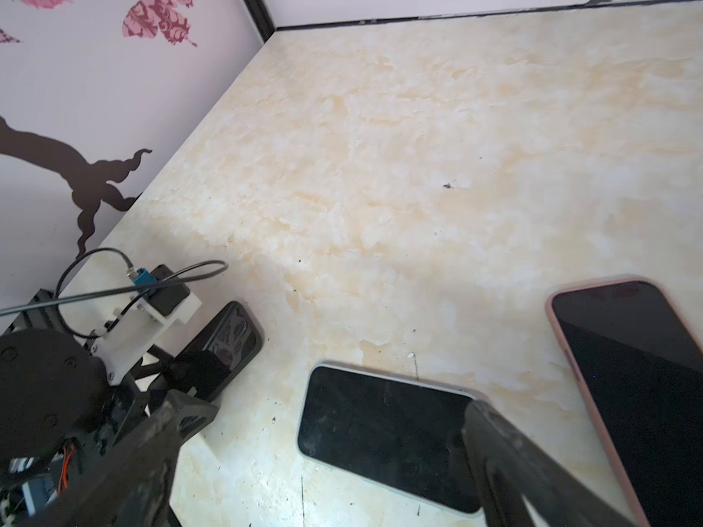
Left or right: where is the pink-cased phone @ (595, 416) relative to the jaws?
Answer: right
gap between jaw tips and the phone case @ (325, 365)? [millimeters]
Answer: 196
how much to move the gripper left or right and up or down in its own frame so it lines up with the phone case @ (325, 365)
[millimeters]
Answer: 7 to the right; 132 down
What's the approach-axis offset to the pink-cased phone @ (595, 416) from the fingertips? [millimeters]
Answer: 68
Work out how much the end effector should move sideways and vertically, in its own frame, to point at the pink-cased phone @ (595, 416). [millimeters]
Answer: 188 to the right; 97 down
